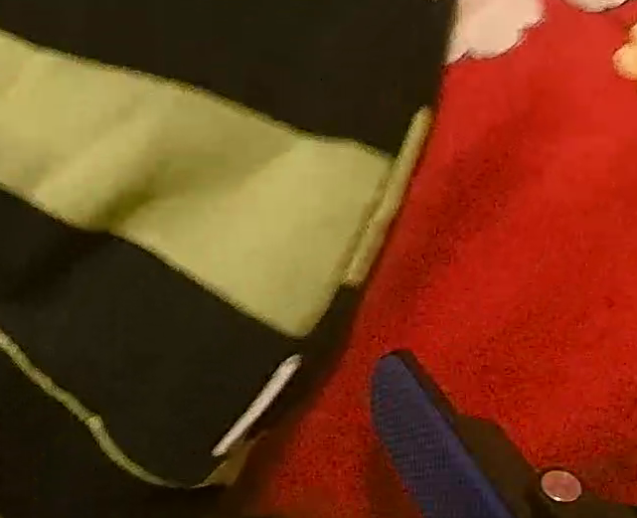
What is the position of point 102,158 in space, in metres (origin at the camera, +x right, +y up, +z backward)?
(-0.054, 0.025, -0.145)

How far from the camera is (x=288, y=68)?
14.4 cm

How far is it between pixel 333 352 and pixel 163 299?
0.137ft

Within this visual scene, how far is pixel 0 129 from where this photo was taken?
145mm

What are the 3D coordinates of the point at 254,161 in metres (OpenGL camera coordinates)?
(-0.015, 0.023, -0.143)

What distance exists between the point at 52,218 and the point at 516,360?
12.1 cm

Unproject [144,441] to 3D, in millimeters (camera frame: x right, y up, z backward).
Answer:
(-38, -43, -132)

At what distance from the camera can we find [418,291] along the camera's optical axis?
0.470 feet

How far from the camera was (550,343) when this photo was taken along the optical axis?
0.465 ft

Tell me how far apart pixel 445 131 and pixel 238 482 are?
98 millimetres

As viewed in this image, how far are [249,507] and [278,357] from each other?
0.139 feet

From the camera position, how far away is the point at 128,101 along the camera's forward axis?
0.146 m

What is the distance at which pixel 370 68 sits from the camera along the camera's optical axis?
0.461ft

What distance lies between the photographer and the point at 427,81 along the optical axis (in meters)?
0.138

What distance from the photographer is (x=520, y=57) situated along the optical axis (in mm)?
149

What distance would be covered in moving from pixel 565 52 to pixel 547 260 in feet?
0.179

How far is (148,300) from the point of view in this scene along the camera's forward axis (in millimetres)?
141
